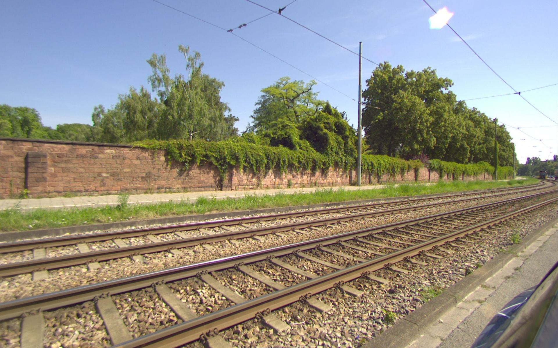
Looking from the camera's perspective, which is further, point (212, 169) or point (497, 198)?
point (497, 198)

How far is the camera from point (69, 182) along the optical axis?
11243 mm

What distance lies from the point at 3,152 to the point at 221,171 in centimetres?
851

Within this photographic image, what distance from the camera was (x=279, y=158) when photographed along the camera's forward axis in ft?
58.5

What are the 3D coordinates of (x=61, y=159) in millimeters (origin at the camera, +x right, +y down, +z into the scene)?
(-8198, -398, 11073)

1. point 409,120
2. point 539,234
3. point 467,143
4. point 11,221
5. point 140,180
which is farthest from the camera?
point 467,143

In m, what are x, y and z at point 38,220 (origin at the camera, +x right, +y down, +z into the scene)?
(-5.14, 1.04, 6.26)

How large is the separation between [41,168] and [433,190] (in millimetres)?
21132

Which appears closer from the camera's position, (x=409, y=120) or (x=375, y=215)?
(x=375, y=215)

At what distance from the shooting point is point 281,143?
19.3 metres

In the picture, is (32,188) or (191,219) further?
(32,188)

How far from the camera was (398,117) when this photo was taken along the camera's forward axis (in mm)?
36111

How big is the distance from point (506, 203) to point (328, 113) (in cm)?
1277

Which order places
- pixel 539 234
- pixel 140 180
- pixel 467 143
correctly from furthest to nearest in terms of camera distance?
pixel 467 143 → pixel 140 180 → pixel 539 234

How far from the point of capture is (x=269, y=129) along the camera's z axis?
64.0ft

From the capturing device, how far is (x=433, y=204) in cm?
1321

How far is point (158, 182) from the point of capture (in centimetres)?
1339

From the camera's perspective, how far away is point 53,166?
1091 cm

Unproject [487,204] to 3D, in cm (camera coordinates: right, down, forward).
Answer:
(981, 151, 1333)

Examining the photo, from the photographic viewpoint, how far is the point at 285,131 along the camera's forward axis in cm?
1906

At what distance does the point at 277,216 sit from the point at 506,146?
88625 millimetres

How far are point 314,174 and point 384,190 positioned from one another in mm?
5432

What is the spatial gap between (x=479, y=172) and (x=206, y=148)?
54.8m
